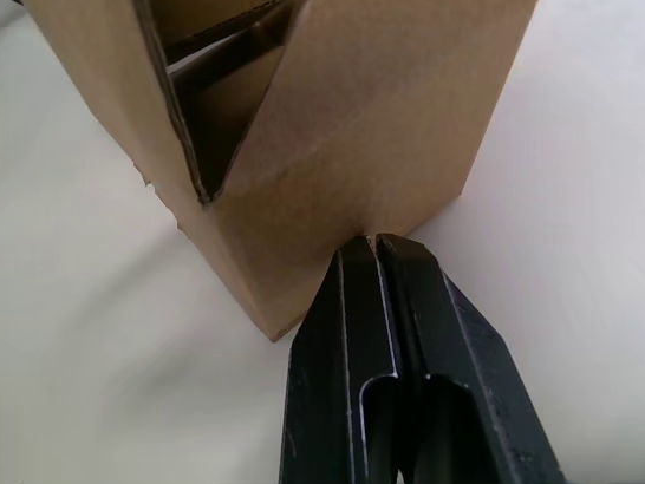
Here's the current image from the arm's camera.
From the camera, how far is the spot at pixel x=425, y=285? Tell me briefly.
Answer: Roughly 2.7 inches from the viewpoint.
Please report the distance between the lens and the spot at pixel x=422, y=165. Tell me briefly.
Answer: Around 3.7 inches.
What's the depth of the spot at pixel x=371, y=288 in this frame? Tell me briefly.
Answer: Approximately 2.7 inches.
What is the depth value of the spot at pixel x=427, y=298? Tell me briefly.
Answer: It's roughly 2.7 inches from the lens.
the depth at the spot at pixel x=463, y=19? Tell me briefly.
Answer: Depth: 2.8 inches.
